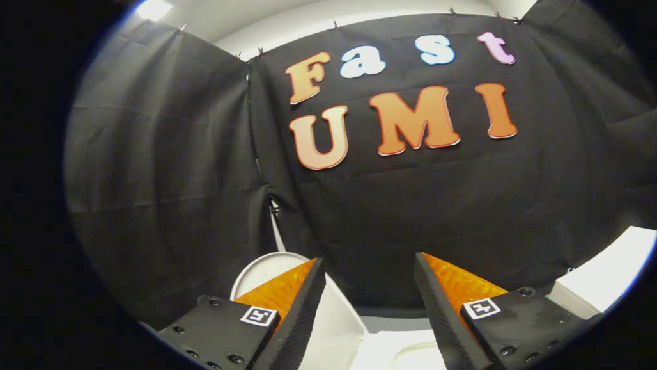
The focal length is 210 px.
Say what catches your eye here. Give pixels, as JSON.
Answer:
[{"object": "toilet lid", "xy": [328, 327]}]

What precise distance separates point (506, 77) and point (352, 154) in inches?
37.79

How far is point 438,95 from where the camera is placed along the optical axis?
79.0 cm

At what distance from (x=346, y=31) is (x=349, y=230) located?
1.354 metres

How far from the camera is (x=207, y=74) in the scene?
0.851 metres

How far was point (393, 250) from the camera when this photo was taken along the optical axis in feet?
3.220

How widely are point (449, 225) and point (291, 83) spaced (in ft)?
4.028

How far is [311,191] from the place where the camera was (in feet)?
3.741

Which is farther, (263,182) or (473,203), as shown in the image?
(263,182)

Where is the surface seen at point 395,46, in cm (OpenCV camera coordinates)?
(32.4, -85.9, 85.1)

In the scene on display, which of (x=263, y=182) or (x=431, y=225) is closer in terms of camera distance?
(x=431, y=225)

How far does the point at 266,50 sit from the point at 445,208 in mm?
1638

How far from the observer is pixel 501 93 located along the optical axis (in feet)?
2.166

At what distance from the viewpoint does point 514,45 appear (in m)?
0.547

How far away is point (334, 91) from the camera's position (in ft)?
3.270

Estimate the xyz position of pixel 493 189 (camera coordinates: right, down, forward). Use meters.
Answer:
(0.738, 0.032, 0.733)

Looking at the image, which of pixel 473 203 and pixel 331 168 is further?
pixel 331 168

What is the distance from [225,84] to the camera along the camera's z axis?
0.989 meters
